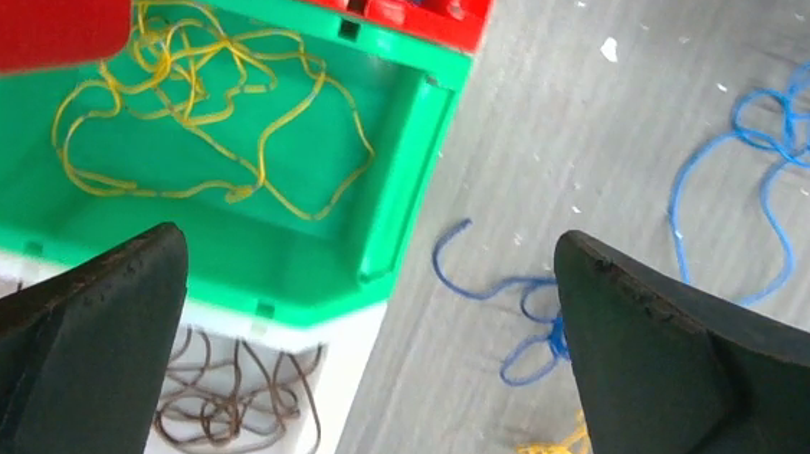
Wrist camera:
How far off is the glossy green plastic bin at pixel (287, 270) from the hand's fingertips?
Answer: 12.6cm.
